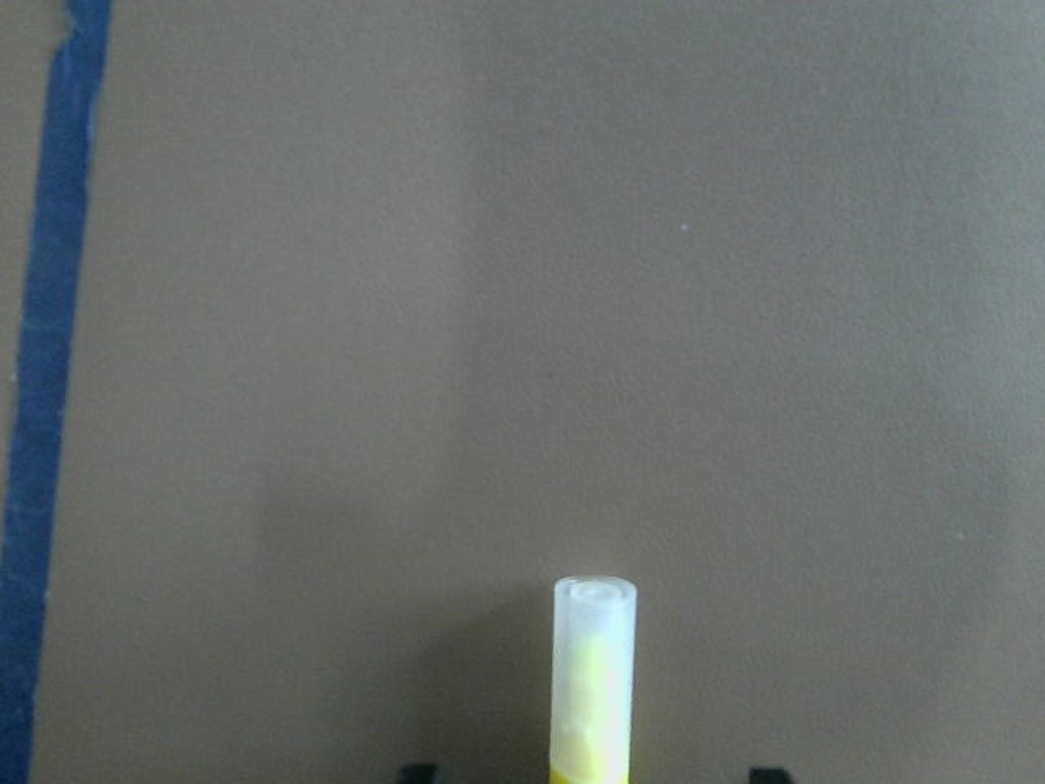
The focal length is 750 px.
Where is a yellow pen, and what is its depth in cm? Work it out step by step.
Pixel: (593, 644)
Edge pixels: (552, 679), (630, 681)
Apparent size = √((630 - 552)² + (681 - 679)²) = 78 px
Physical size ≈ 1.5 cm
Depth = focal length · physical size / apparent size = 750 · 1.5 / 78 = 14.4 cm
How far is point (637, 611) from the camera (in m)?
0.152
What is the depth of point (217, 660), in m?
0.151
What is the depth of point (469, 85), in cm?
14.2
